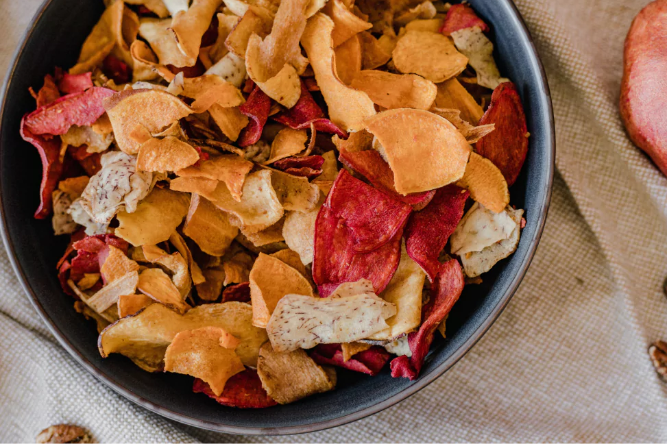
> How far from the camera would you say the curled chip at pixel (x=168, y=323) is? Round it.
37 centimeters
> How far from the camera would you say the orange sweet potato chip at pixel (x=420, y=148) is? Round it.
36 centimeters
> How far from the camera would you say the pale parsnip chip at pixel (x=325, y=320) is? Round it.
36 centimeters
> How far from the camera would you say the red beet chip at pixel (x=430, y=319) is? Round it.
36 centimeters
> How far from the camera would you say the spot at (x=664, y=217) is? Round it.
46 centimeters
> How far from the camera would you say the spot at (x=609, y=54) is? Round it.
47 centimeters
